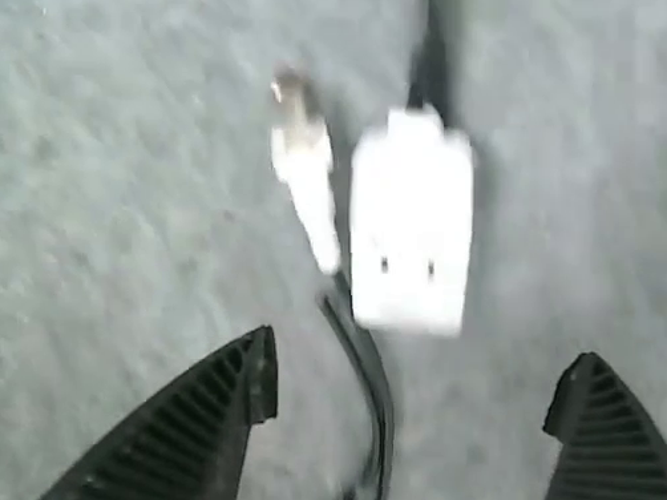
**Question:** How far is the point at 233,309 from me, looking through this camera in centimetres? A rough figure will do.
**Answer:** ~19 centimeters

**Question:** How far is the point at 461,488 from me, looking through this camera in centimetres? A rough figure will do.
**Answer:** ~22 centimeters

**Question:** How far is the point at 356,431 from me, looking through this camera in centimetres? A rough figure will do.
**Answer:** ~21 centimeters

